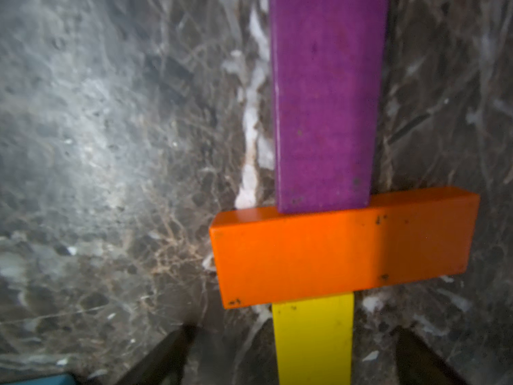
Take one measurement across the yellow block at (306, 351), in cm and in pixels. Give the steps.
True size ~ 3.0 cm
Edge pixels: (276, 351), (351, 351)
Size in pixels = 351 - 276 = 75 px
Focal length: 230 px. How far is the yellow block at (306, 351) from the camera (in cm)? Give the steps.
Depth = focal length * true size / size in pixels = 230 * 3.0 / 75 = 9.2 cm
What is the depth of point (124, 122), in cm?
7.0
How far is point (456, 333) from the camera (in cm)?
11.5
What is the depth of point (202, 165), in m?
0.076
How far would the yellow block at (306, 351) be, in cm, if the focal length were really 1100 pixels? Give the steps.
Depth = focal length * true size / size in pixels = 1100 * 3.0 / 75 = 44.0 cm
